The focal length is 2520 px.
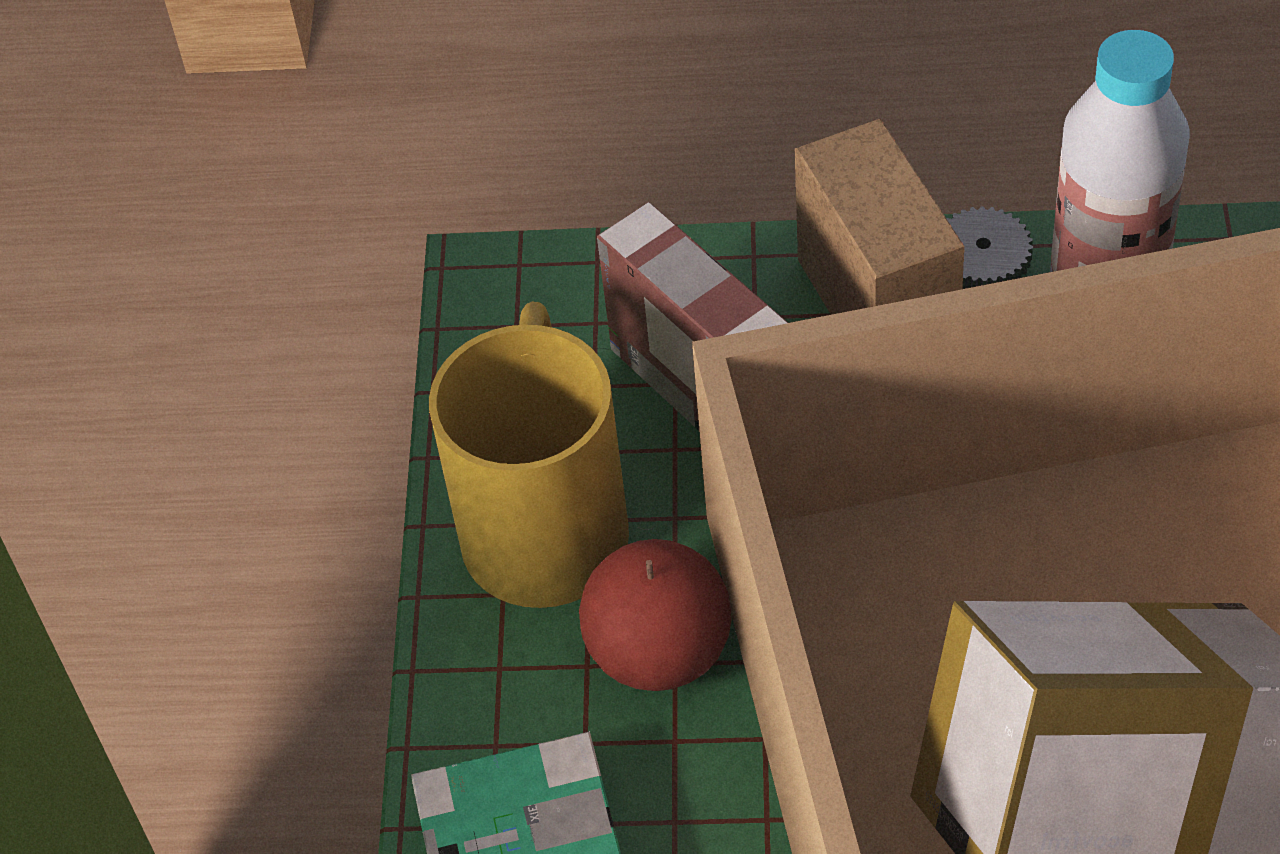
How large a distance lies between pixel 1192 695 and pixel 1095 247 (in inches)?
11.22

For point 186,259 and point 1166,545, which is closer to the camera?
point 1166,545

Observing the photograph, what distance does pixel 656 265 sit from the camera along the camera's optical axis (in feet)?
3.435

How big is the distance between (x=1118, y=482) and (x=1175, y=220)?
0.116m

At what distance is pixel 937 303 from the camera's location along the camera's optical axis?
0.972m

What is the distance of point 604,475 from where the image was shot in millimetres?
999

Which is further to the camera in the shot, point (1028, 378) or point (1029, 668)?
point (1028, 378)

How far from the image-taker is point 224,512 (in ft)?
6.563

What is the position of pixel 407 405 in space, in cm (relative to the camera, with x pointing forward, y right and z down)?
(205.2, -19.0, -1.8)

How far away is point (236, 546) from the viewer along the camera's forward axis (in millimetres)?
1980

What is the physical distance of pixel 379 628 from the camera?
1925 mm

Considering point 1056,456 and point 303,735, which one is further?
point 303,735

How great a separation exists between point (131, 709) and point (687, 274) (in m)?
0.984

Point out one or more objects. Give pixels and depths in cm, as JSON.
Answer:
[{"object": "bottle", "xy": [1121, 157], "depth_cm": 102.7}, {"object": "gear", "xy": [992, 246], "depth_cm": 113.3}]

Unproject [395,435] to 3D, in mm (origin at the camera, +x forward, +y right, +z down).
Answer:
(2034, -198, 7)

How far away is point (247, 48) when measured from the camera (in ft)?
7.432

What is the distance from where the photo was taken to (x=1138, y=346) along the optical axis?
1009 mm

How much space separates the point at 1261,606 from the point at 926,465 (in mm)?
147
